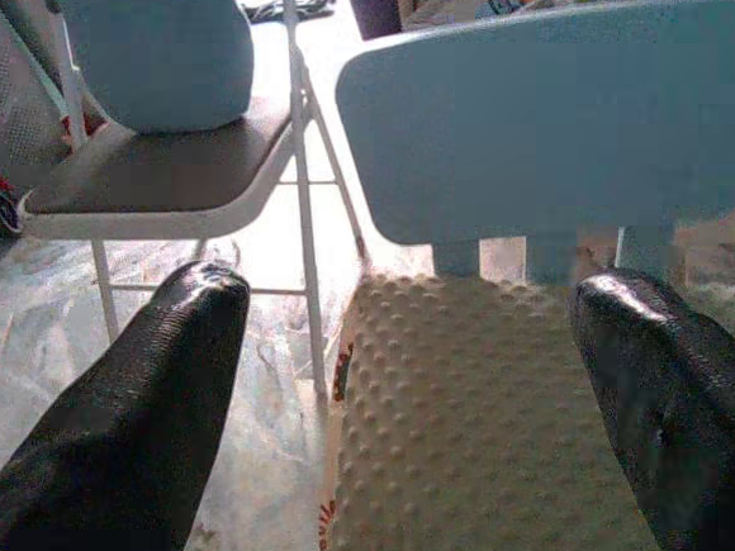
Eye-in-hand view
Question: I'm wondering how far the surface at (x=61, y=15) is from the surface at (x=601, y=195).
Answer: Around 815 millimetres.

Question: The surface at (x=668, y=257) is how far from the camera?
Answer: Around 465 millimetres.

Question: what is distance of the surface at (x=701, y=446) to the camera
Answer: Around 64 millimetres.

Question: I want the one farther from the camera, the surface at (x=61, y=15) or the surface at (x=601, y=195).
Answer: The surface at (x=61, y=15).

Question: Distance of the surface at (x=236, y=44) relative to the surface at (x=441, y=114)?
Answer: Around 470 millimetres.

Question: Is the surface at (x=236, y=44) at a shallower depth than the surface at (x=441, y=114)?
Answer: Nope.

Question: What's the depth to the surface at (x=569, y=222)?
Answer: Around 450 millimetres.

Question: Tell me how far it is between the surface at (x=569, y=222) and the surface at (x=668, y=257).
Answer: Around 104 millimetres.

